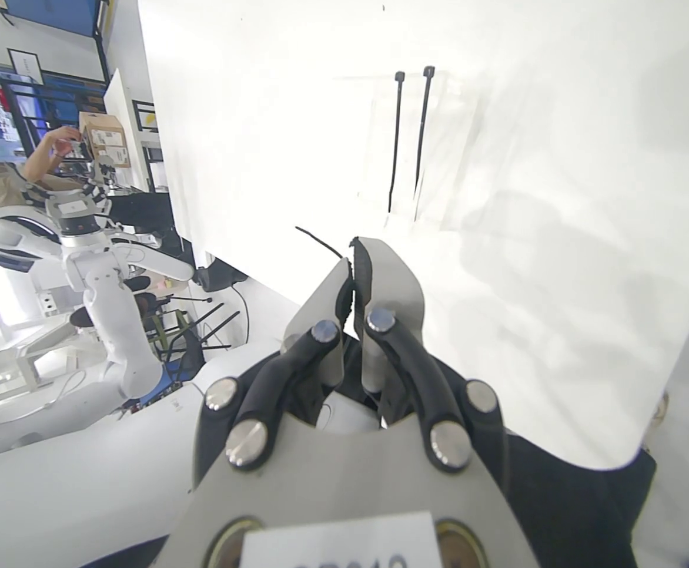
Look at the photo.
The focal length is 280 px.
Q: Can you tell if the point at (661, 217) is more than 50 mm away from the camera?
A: Yes
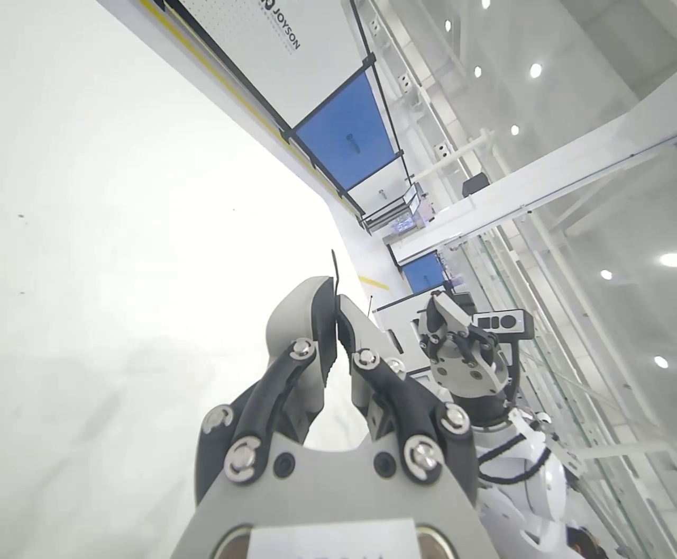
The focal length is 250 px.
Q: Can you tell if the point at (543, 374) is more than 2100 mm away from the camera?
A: Yes
